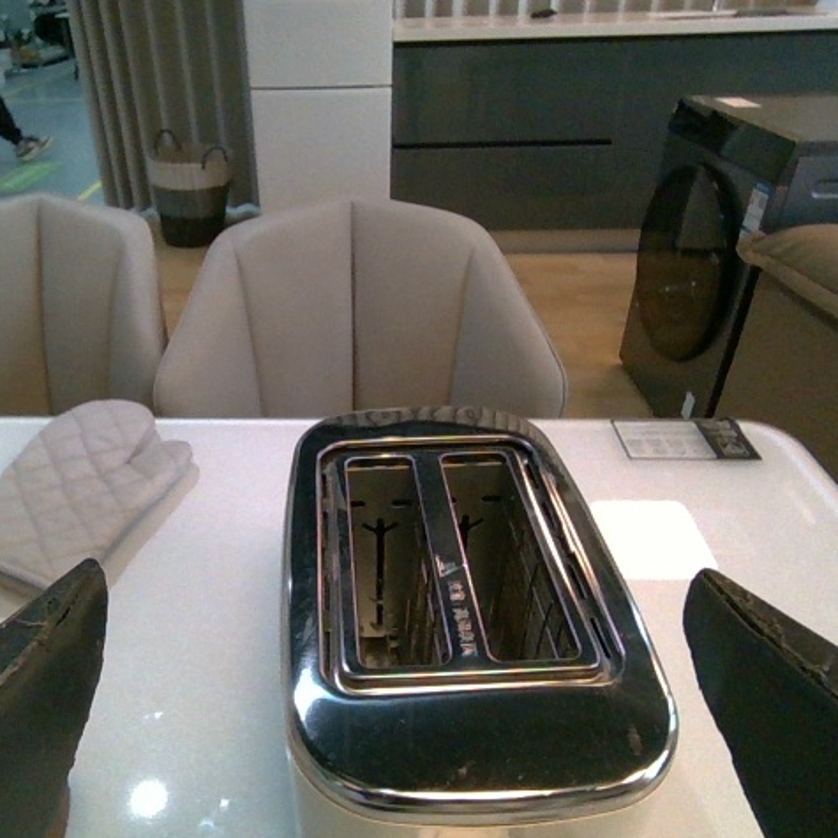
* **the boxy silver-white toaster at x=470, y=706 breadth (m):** 0.15
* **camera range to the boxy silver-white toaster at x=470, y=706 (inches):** 10
